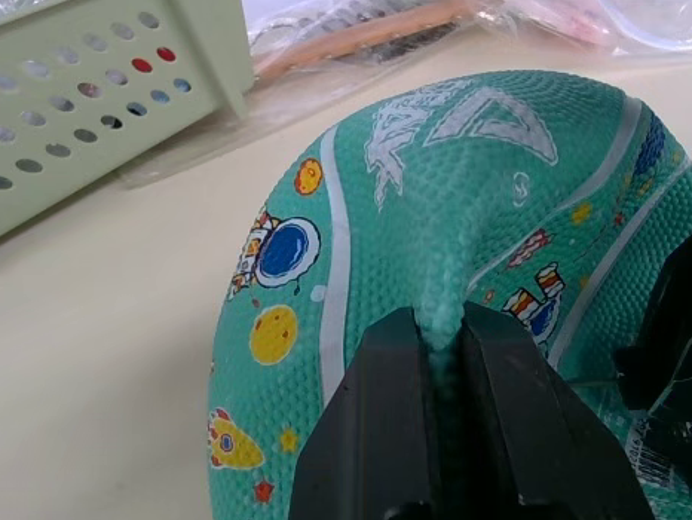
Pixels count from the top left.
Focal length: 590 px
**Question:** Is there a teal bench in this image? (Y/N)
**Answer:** N.

**Question:** Estimate the camera's range to point (643,339). (in centimetres)
**Answer:** 13.9 cm.

**Question:** In this photo, does the ball at pixel (499,192) lie less than 19 cm from the point the shot was taken from? (Y/N)
**Answer:** Y.

